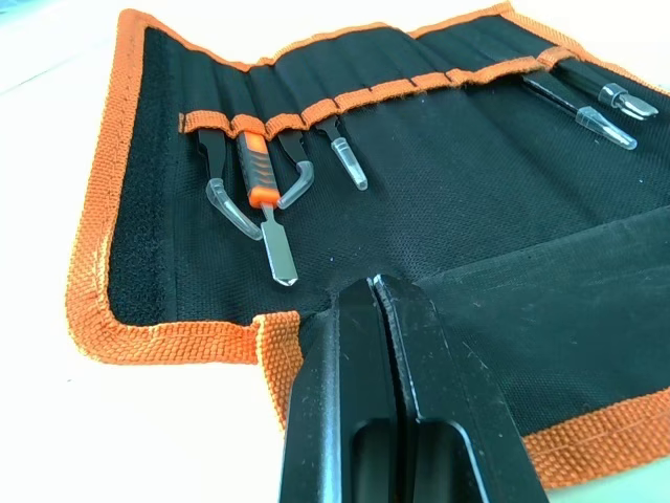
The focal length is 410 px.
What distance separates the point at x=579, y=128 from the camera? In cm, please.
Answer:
Roughly 14.4 centimeters
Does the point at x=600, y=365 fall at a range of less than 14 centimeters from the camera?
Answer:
Yes
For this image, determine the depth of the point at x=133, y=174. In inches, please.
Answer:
Roughly 4.8 inches
